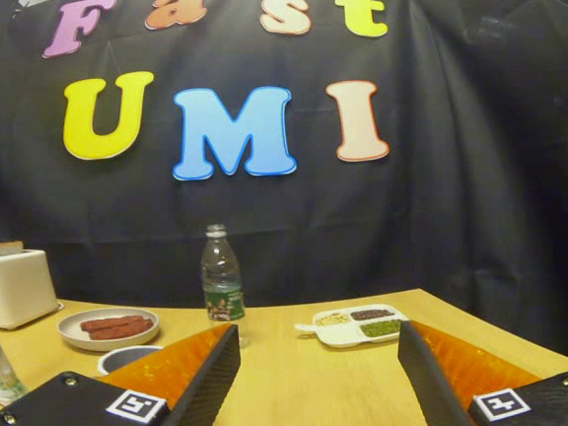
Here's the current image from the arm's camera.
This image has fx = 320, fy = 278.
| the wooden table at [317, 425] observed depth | 25 centimeters. |
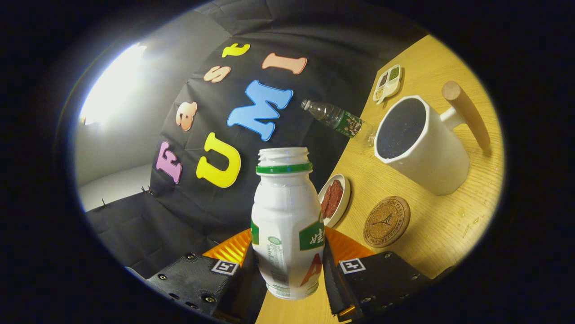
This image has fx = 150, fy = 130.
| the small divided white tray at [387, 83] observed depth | 32 centimeters. |
